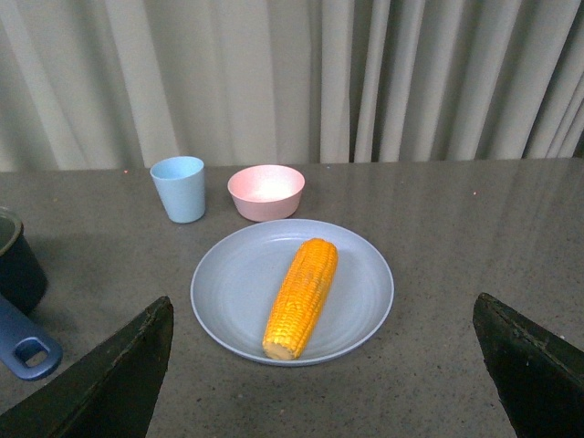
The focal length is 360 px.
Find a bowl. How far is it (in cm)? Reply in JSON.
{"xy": [266, 191], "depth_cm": 60.1}
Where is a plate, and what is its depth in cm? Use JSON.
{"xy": [238, 277], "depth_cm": 43.7}
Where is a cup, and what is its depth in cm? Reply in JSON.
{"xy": [175, 169], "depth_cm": 55.3}
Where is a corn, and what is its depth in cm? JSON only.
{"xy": [301, 298], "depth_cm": 35.3}
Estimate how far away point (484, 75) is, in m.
0.63
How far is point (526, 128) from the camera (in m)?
0.68
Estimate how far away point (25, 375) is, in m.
0.24
